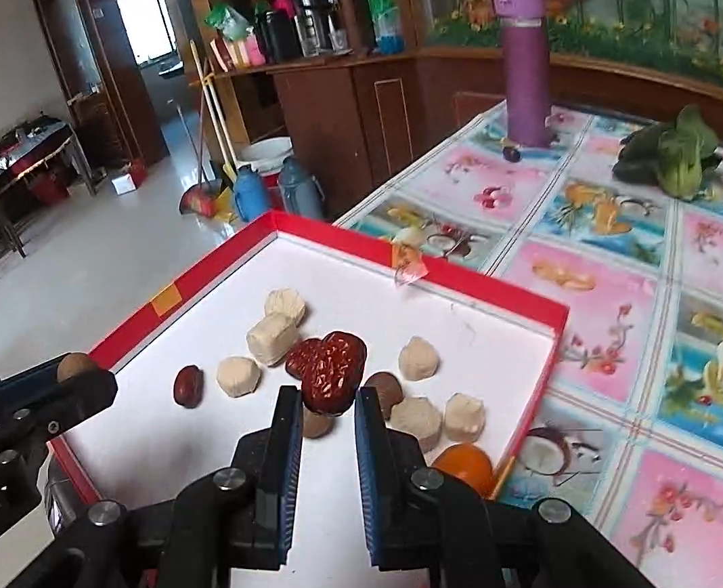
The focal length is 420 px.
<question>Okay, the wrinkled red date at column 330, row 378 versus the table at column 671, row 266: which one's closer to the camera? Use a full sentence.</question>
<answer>Comparing how far the wrinkled red date at column 330, row 378 and the table at column 671, row 266 are from the camera, the nearer is the wrinkled red date.</answer>
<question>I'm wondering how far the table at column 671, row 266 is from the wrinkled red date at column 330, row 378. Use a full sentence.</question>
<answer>In the real scene, the wrinkled red date at column 330, row 378 and the table at column 671, row 266 are separated by 326 mm, point to point.</answer>
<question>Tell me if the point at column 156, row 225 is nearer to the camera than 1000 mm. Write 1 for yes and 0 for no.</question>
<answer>0</answer>
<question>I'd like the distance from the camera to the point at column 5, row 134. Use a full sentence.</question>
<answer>The point at column 5, row 134 is at a depth of 2964 mm.</answer>
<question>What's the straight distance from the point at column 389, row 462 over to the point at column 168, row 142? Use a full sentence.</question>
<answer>The point at column 389, row 462 and the point at column 168, row 142 sit about 4108 mm from each other.</answer>
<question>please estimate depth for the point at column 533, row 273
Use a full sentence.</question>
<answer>The depth of the point at column 533, row 273 is 310 mm.</answer>
